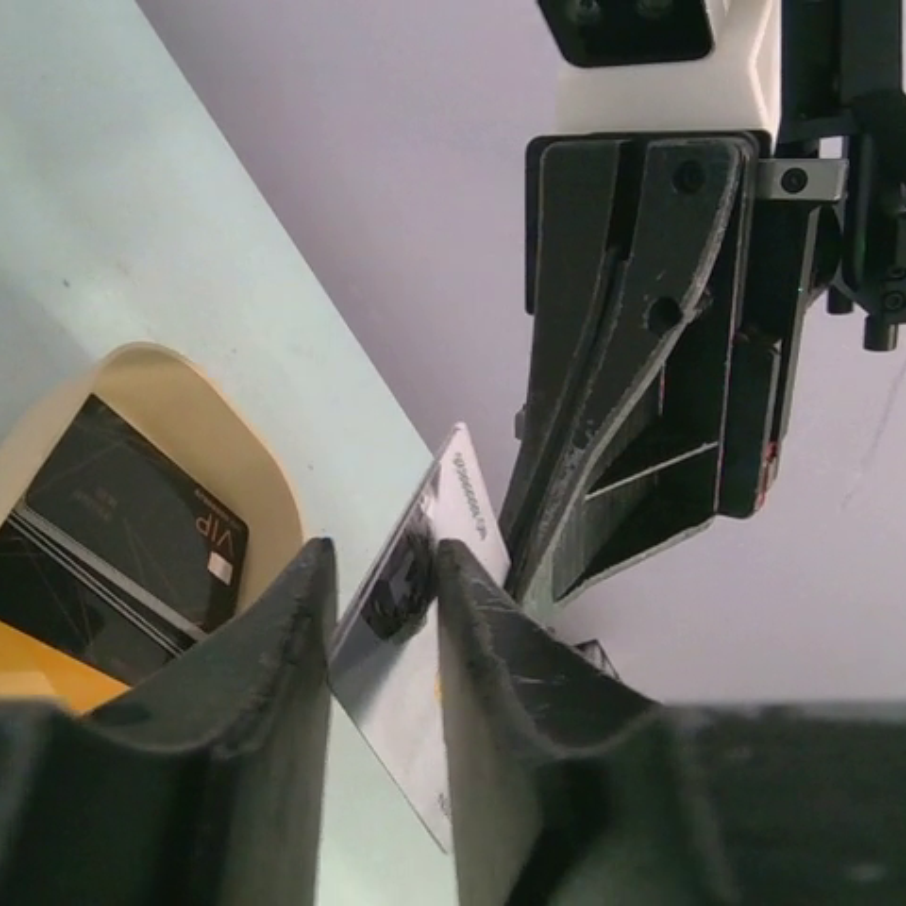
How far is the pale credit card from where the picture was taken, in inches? 5.6 inches
